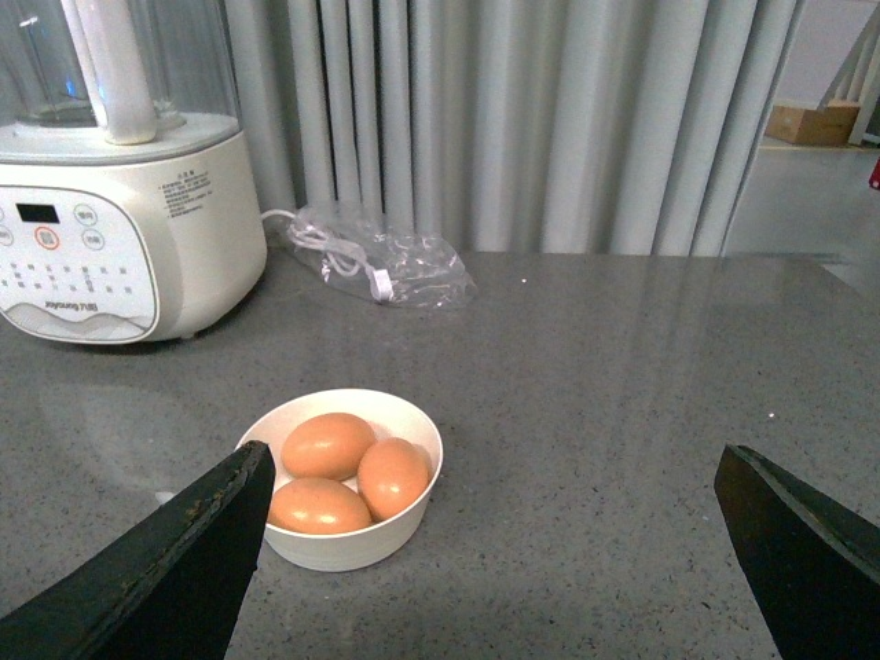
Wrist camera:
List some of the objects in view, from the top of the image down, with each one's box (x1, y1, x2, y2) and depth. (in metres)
- clear plastic bag: [263, 202, 476, 309], 0.638 m
- white power cable: [261, 209, 393, 302], 0.630 m
- white bowl: [238, 389, 443, 572], 0.356 m
- brown egg: [282, 412, 375, 480], 0.326 m
- brown egg: [358, 437, 430, 521], 0.304 m
- brown egg: [268, 477, 371, 535], 0.283 m

